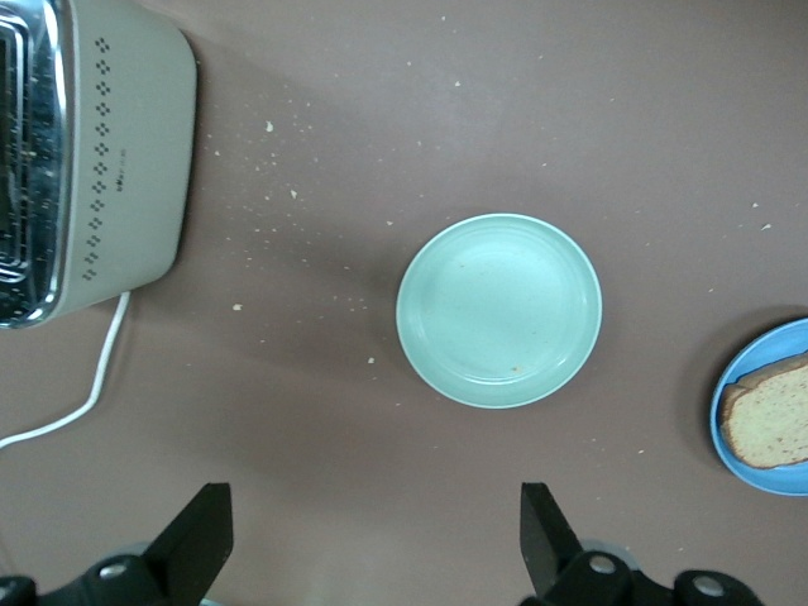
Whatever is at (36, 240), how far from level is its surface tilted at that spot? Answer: 6°
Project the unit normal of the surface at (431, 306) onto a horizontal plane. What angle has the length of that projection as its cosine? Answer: 83°
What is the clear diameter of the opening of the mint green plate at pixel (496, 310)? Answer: 18.9 cm
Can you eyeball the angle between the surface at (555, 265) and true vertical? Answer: 75°
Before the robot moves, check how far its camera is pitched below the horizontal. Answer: 75°
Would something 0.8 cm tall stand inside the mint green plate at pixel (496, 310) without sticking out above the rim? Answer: yes
